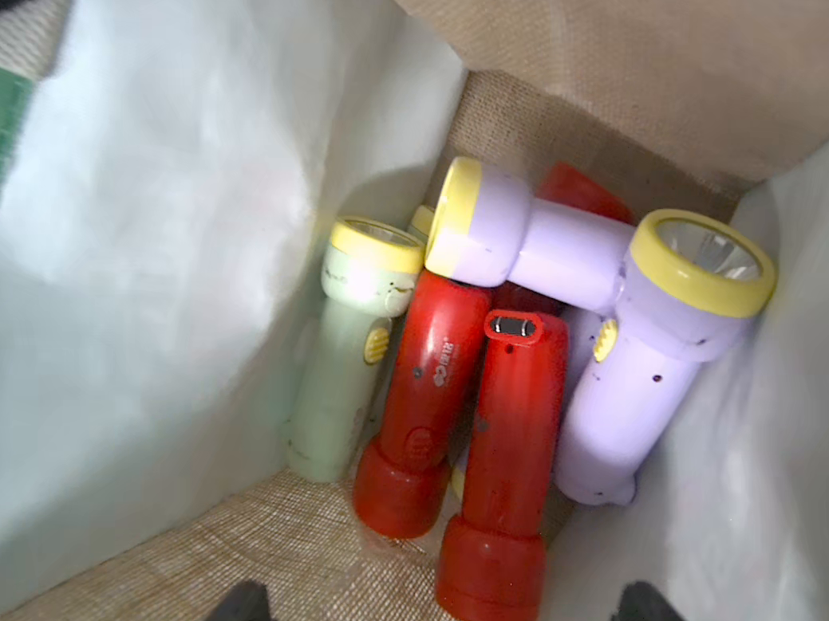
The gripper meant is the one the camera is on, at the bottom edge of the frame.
How far is the lilac flashlight located at [677, 282] laterally from where the fingertips are (mm)? Tell me briefly.

Approximately 67 millimetres to the right.

Up or down relative to the camera picture to get the arm pointing at the lilac flashlight located at [677, 282]? Answer in a sentence.

Shift up.

how far till the fingertips are even with the red flashlight located at [491, 571]
In mm, please. Tell me briefly.

Approximately 76 millimetres.

How far forward is the lilac flashlight located at [677, 282], measured from the fingertips along where the gripper points (mm)? Tell me briefly.

Something like 84 millimetres.

Lateral shift needed to align the end effector with the red flashlight located at [491, 571] (mm)? Tell me briefly.

15 millimetres to the right or so.

